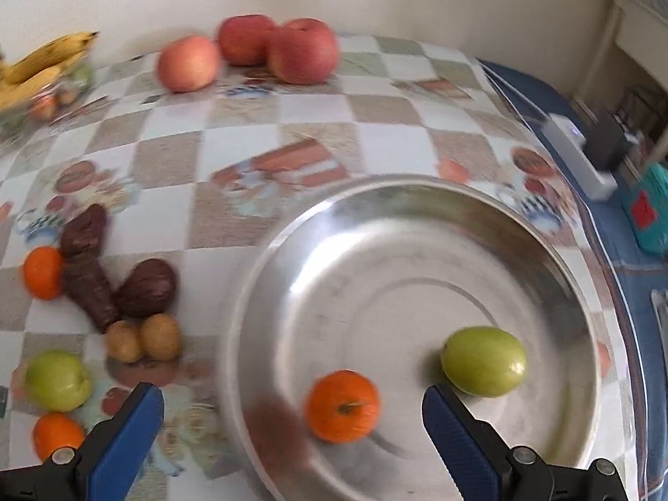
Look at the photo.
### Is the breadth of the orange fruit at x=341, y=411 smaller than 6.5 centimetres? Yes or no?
yes

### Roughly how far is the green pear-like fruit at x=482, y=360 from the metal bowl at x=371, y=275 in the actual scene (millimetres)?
~87 millimetres

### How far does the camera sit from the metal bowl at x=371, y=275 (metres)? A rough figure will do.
~0.21 metres

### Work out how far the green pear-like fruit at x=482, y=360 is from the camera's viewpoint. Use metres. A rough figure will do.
~0.15 metres

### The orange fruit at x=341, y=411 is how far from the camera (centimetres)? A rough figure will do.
~14 centimetres

